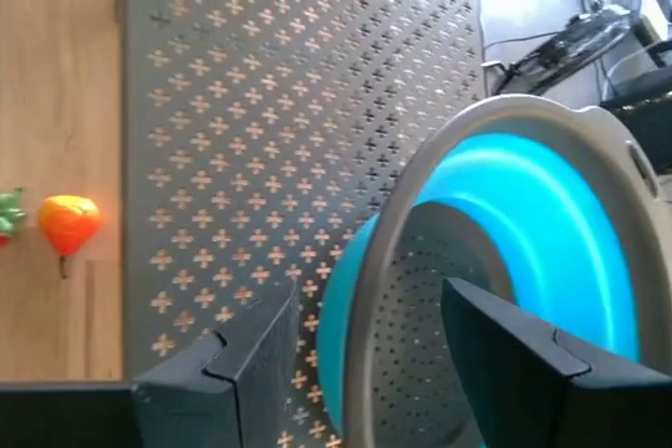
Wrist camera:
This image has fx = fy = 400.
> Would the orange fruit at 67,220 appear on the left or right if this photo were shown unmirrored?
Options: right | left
left
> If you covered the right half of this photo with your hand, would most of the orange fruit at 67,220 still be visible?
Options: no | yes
yes
